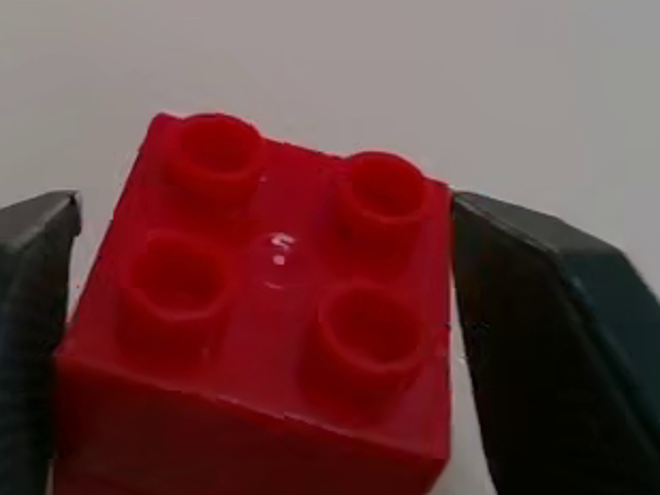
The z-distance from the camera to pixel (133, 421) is 76 mm.
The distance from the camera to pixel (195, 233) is 84 mm.
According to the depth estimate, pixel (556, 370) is 77 mm from the camera.
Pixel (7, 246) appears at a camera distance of 72 mm.
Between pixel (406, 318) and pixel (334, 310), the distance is 7 mm.
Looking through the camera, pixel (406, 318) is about 79 mm away.
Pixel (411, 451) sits 74 mm from the camera.
